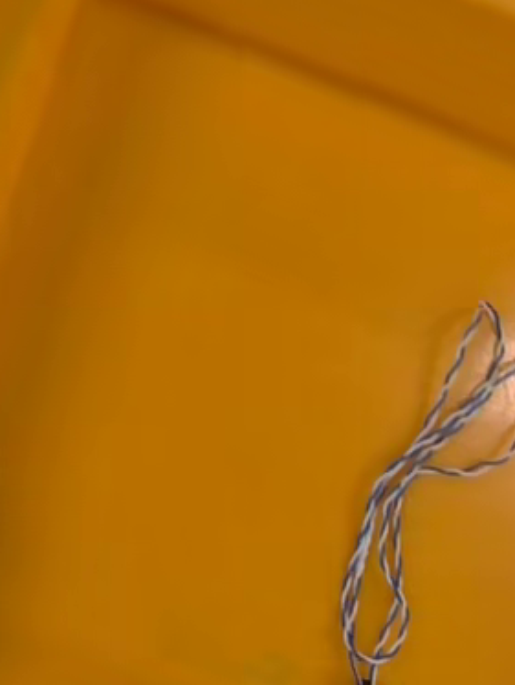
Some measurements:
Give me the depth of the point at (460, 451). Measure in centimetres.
26.2 centimetres

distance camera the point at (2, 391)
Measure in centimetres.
24.7 centimetres

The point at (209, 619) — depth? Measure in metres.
0.252 metres

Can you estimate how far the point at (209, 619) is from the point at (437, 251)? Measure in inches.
6.0 inches

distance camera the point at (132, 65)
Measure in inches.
10.0 inches

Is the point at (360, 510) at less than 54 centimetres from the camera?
Yep

